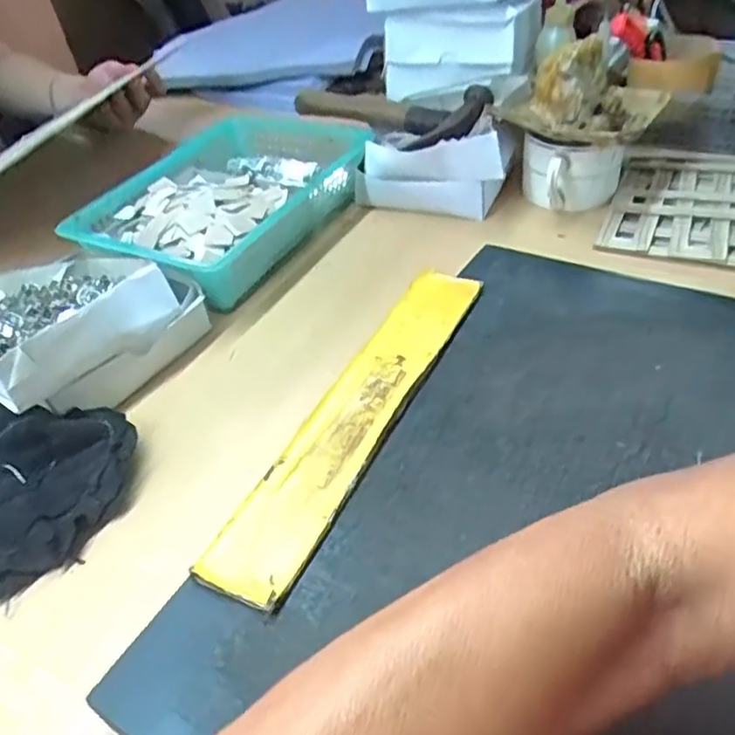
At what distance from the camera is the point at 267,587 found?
30.4cm

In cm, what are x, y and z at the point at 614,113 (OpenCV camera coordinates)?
(20.0, -20.5, 53.4)

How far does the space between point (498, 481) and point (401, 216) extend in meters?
0.319

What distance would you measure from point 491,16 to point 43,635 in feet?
1.865

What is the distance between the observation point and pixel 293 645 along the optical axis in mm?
285

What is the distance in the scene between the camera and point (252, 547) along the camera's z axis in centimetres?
31.7

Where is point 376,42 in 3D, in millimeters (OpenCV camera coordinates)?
(11, -379, 770)

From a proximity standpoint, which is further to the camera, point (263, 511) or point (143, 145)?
point (143, 145)

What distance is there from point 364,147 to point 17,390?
0.359 meters

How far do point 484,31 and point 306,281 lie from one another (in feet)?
0.916

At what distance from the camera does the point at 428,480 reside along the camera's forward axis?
34.2 centimetres

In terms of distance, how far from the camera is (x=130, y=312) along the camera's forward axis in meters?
0.425

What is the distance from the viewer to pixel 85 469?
0.391 metres

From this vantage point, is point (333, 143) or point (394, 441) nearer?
point (394, 441)

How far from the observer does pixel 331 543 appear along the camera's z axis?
324mm

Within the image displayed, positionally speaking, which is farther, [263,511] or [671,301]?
[671,301]

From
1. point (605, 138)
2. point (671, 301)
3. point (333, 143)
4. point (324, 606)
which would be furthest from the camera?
point (333, 143)

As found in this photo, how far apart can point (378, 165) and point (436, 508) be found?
0.341 m

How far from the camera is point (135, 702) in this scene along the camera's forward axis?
0.274 meters

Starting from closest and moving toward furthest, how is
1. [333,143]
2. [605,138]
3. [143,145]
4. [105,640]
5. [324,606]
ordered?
[324,606] < [105,640] < [605,138] < [333,143] < [143,145]

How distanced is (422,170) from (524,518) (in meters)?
0.329

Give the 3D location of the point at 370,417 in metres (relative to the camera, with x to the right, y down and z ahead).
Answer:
(0.002, 0.029, 0.378)

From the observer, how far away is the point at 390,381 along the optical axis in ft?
1.311
